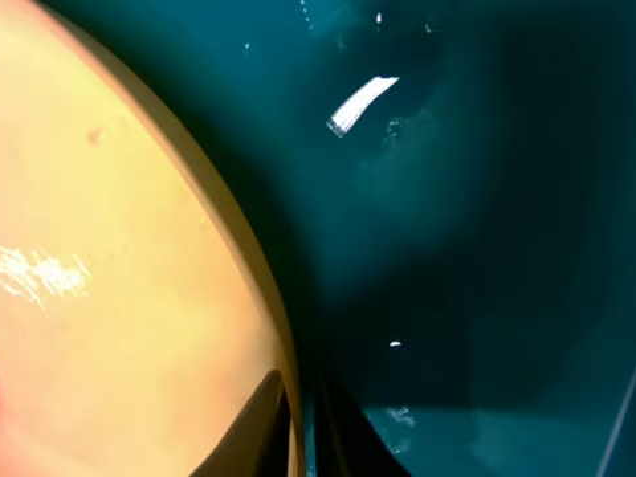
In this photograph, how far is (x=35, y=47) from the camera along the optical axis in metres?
0.083

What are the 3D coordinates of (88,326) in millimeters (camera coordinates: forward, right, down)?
(107, -59, 23)

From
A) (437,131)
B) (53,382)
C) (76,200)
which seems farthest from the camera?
(53,382)

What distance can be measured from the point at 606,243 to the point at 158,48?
0.277 ft

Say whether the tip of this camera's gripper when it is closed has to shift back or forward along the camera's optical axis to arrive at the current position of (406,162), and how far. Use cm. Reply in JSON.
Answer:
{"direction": "back", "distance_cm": 2.1}

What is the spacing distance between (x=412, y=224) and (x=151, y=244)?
55 millimetres

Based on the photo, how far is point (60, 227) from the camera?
9.8cm

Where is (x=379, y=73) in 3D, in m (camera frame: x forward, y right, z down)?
(0.070, 0.010, -0.027)

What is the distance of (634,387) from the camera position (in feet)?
0.254

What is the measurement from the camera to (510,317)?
0.260 feet

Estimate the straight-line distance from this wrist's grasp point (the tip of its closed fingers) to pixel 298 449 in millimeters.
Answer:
16

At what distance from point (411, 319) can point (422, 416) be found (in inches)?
0.94

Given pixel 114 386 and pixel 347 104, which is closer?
pixel 347 104

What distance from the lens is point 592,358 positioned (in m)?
0.078

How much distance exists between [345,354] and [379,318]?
12 mm

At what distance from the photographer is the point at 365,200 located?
7.8 cm

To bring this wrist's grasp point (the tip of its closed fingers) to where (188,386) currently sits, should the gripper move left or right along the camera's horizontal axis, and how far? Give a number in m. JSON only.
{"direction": "left", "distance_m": 0.028}

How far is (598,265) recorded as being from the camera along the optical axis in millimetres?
72

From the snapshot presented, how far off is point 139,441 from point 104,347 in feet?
0.101

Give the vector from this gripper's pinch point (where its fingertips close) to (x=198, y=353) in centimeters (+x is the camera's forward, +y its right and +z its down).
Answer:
(0.4, -2.4, -0.8)

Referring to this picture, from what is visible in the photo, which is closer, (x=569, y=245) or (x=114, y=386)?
(x=569, y=245)

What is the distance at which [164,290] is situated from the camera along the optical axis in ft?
0.312

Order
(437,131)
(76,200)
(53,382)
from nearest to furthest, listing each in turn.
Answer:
(437,131) < (76,200) < (53,382)

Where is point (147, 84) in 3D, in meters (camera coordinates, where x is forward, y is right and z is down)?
(0.081, -0.033, -0.030)

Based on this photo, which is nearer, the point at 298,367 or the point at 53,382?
the point at 298,367

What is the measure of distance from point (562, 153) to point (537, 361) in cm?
3.8

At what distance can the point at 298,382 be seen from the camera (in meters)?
0.097
